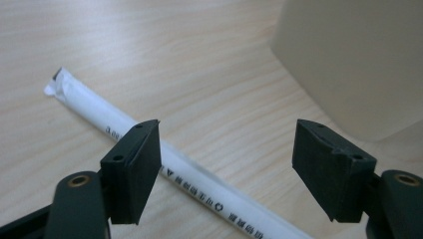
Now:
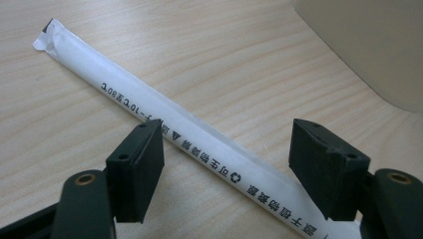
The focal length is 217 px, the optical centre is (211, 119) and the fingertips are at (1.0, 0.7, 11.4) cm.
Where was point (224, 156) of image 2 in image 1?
[209, 188]
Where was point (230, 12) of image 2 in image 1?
[215, 53]
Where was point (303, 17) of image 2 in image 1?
[278, 57]
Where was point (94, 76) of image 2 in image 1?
[98, 119]
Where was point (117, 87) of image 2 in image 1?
[119, 130]
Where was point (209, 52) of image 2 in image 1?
[196, 92]
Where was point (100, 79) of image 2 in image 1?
[103, 121]
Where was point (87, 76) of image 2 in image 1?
[92, 119]
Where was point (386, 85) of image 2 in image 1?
[344, 120]
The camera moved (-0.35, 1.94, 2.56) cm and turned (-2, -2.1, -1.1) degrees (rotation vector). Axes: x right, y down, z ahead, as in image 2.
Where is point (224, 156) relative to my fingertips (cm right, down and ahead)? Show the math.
In image 1: (209, 188)
Lens distortion: small
With the camera's turn undone = (209, 188) rotated by (2, 2.1, 1.1) degrees = (216, 180)
Shift in y = 180 - 156 = 24 px
Pixels from centre = 180 - 119 = 61 px
Depth = (focal length * move down - pixels from centre * move ahead) / shift = (217 * 1.94 - 61 * 2.56) / 24 = (420.98 - 156.16) / 24 = 264.82 / 24 = 11.0 cm
Right of the camera = (x - centre x) * depth / focal length = (224 - 211) * 11.0 / 217 = 0.7 cm
Down from the camera = (y - centre y) * depth / focal length = (156 - 119) * 11.0 / 217 = 1.9 cm
Offset = (right, down, depth) - fingertips = (0.7, 1.9, 11.0) - (1.0, 0.7, 11.4) = (-0.3, 1.2, -0.4) cm
Between the fingers? yes
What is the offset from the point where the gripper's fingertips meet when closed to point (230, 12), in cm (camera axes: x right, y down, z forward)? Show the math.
In image 1: (215, 53)
Lens distortion: small
With the camera's turn undone = (215, 53) rotated by (2, 2.1, 1.1) degrees = (224, 45)
Shift in y = 45 - 12 = 33 px
Pixels from centre = 45 - 119 = -74 px
Depth = (focal length * move down - pixels from centre * move ahead) / shift = (217 * 1.94 - (-74) * 2.56) / 33 = (420.98 - (-189.44)) / 33 = 610.42 / 33 = 18.5 cm
Right of the camera = (x - centre x) * depth / focal length = (230 - 211) * 18.5 / 217 = 1.6 cm
Down from the camera = (y - centre y) * depth / focal length = (12 - 119) * 18.5 / 217 = -9.1 cm
Offset = (right, down, depth) - fingertips = (1.6, -9.1, 18.5) - (1.0, 0.7, 11.4) = (0.6, -9.8, 7.1) cm
Between the fingers? no
